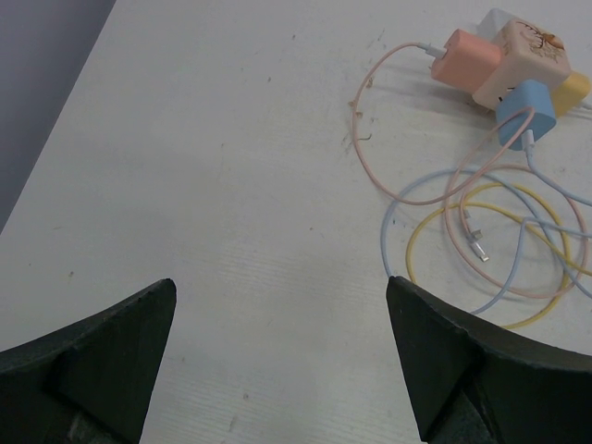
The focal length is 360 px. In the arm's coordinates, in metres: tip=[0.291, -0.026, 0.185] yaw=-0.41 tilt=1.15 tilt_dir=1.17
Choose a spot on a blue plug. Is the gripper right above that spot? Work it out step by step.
Blue plug: at (531, 94)
Going straight down, the gripper lands at: (294, 313)
Offset right in the image: about 0.199 m
Offset up in the image: about 0.170 m
Image right, in the arm's axes = (cos(yaw), sin(yaw)) = (cos(-0.41), sin(-0.41)) = (0.917, -0.399)
Image up, in the arm's axes = (-sin(yaw), cos(yaw)) = (0.399, 0.917)
Move = offset right * image right + offset up * image up = 0.199 * (0.917, -0.399) + 0.170 * (0.399, 0.917) = (0.250, 0.076) m
New position = tip + move = (0.291, -0.026) + (0.250, 0.076) = (0.541, 0.050) m
Length of the move = sqrt(0.250^2 + 0.076^2) = 0.261 m
Lined up (within 0.02 m)? 0.261 >= 0.02, so no
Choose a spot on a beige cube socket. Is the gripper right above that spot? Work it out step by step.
Beige cube socket: at (524, 56)
Going straight down, the gripper lands at: (294, 313)
Offset right in the image: about 0.191 m
Offset up in the image: about 0.198 m
Image right, in the arm's axes = (cos(yaw), sin(yaw)) = (cos(-0.41), sin(-0.41)) = (0.917, -0.399)
Image up, in the arm's axes = (-sin(yaw), cos(yaw)) = (0.399, 0.917)
Move = offset right * image right + offset up * image up = 0.191 * (0.917, -0.399) + 0.198 * (0.399, 0.917) = (0.254, 0.105) m
New position = tip + move = (0.291, -0.026) + (0.254, 0.105) = (0.545, 0.079) m
Length of the move = sqrt(0.254^2 + 0.105^2) = 0.275 m
Lined up (within 0.02 m)? 0.275 >= 0.02, so no
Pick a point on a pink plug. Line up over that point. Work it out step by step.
Pink plug: at (462, 59)
Going straight down, the gripper lands at: (294, 313)
Offset right in the image: about 0.148 m
Offset up in the image: about 0.207 m
Image right, in the arm's axes = (cos(yaw), sin(yaw)) = (cos(-0.41), sin(-0.41)) = (0.917, -0.399)
Image up, in the arm's axes = (-sin(yaw), cos(yaw)) = (0.399, 0.917)
Move = offset right * image right + offset up * image up = 0.148 * (0.917, -0.399) + 0.207 * (0.399, 0.917) = (0.218, 0.131) m
New position = tip + move = (0.291, -0.026) + (0.218, 0.131) = (0.509, 0.105) m
Length of the move = sqrt(0.218^2 + 0.131^2) = 0.254 m
Lined up before moving (within 0.02 m)? 0.254 >= 0.02, so no
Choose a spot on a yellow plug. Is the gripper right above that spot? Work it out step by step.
Yellow plug: at (572, 92)
Going straight down, the gripper lands at: (294, 313)
Offset right in the image: about 0.260 m
Offset up in the image: about 0.196 m
Image right, in the arm's axes = (cos(yaw), sin(yaw)) = (cos(-0.41), sin(-0.41)) = (0.917, -0.399)
Image up, in the arm's axes = (-sin(yaw), cos(yaw)) = (0.399, 0.917)
Move = offset right * image right + offset up * image up = 0.260 * (0.917, -0.399) + 0.196 * (0.399, 0.917) = (0.317, 0.076) m
New position = tip + move = (0.291, -0.026) + (0.317, 0.076) = (0.608, 0.050) m
Length of the move = sqrt(0.317^2 + 0.076^2) = 0.326 m
Lined up (within 0.02 m)? 0.326 >= 0.02, so no
